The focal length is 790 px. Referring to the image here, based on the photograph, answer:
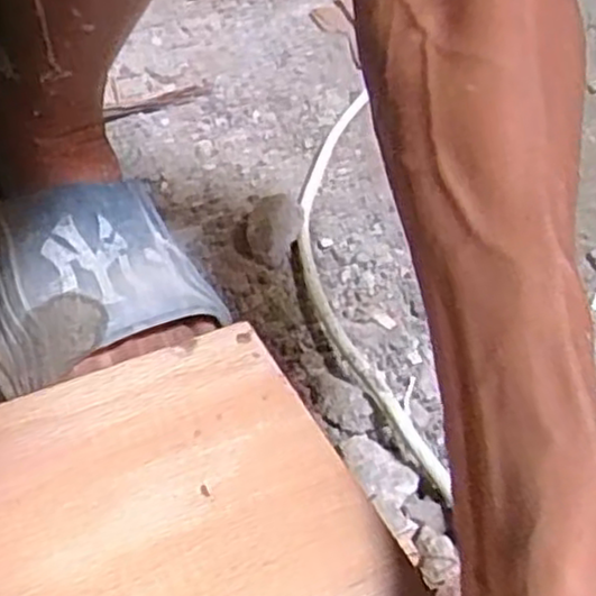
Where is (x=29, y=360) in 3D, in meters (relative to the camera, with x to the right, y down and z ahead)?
(-0.132, 0.032, 0.391)

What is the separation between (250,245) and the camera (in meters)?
0.531

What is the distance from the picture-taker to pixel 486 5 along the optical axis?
0.900 feet

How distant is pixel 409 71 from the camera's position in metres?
0.284

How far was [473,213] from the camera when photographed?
0.830 ft

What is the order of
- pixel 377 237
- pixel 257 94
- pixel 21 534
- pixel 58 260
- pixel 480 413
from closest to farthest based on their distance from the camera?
pixel 480 413 < pixel 21 534 < pixel 58 260 < pixel 377 237 < pixel 257 94

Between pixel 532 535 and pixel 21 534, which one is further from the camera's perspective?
pixel 21 534

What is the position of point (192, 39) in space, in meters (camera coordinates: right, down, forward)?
(-0.102, -0.250, 0.798)

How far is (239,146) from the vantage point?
644 mm

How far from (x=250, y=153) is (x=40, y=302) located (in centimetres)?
28.3

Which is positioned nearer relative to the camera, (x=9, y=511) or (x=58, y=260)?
(x=9, y=511)

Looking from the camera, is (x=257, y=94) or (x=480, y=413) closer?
(x=480, y=413)

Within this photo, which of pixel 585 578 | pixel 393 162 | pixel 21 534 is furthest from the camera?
pixel 393 162

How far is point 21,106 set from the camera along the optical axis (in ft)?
1.318

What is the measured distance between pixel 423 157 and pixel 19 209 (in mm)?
228

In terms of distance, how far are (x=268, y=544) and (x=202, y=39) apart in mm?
635

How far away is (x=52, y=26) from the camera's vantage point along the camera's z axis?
32.5 cm

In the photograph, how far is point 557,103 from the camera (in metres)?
0.260

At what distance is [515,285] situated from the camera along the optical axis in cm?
23.4

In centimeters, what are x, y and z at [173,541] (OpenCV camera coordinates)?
(-4.2, 8.2, 25.9)

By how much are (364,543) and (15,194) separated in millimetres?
259

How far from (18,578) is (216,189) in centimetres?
39.3

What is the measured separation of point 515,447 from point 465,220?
78 millimetres
